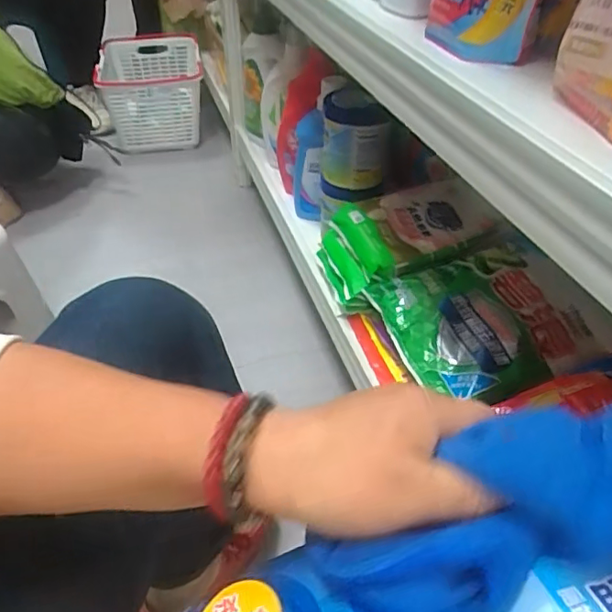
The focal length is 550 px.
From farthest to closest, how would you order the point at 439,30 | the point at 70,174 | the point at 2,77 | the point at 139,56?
1. the point at 139,56
2. the point at 70,174
3. the point at 2,77
4. the point at 439,30

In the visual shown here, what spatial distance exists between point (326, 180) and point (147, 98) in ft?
2.983

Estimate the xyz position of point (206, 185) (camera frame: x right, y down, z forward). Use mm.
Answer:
(-277, -336, 1542)

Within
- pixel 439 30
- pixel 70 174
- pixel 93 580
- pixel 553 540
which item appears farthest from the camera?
pixel 70 174

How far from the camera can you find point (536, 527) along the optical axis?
22.9 centimetres

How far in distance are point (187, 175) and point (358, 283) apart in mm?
930

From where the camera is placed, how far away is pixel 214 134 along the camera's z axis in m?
1.723

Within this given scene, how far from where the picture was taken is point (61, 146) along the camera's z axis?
1363 mm

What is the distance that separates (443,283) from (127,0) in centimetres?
169.3

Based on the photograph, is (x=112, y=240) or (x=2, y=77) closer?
(x=2, y=77)

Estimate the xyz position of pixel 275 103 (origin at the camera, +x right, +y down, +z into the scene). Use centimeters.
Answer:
(-6.6, -43.2, 118.3)

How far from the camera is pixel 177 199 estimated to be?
59.99 inches

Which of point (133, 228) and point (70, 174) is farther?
point (70, 174)

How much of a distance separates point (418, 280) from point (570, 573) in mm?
600

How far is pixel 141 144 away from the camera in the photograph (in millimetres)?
1706

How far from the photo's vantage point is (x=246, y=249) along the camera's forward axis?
1.360 metres

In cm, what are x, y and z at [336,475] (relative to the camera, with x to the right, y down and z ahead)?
(1.3, 7.1, 23.2)

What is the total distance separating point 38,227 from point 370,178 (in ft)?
2.973

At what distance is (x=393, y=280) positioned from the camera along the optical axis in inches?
31.83

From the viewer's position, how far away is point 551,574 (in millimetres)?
226

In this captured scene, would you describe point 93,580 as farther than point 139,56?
No

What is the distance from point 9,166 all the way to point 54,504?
126.6cm

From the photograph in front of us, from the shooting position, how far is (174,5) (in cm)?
176.8
